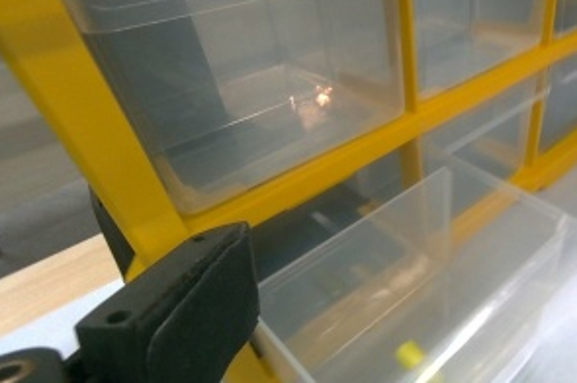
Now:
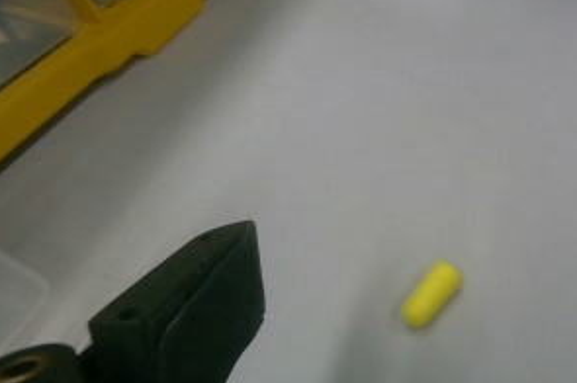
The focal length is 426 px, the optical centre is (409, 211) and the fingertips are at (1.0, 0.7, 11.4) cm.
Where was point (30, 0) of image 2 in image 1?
[504, 150]
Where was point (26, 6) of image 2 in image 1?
[500, 153]
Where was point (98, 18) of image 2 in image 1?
[533, 164]
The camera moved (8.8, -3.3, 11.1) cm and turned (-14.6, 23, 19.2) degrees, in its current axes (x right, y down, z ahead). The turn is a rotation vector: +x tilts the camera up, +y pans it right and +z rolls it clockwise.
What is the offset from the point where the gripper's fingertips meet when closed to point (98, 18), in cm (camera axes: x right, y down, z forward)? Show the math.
In image 1: (533, 164)
Lens distortion: small
Without the rotation = (533, 164) rotated by (14.6, -23, -19.2) degrees = (321, 40)
Shift in x = 321 − 98 = 223 px
Pixels from centre = 321 − 409 = -88 px
Depth = (focal length × move right − pixels from centre × move ahead) / shift = (426 × 8.8 − (-88) × 11.1) / 223 = (3748.8 − (-976.8)) / 223 = 4725.6 / 223 = 21.2 cm
Right of the camera ≈ -15.6 cm
Down from the camera ≈ -9.7 cm
From the fingertips = (right, down, depth) − fingertips = (-15.6, -9.7, 21.2) − (1.0, 0.7, 11.4) = (-16.6, -10.4, 9.8) cm
Between the fingers? no
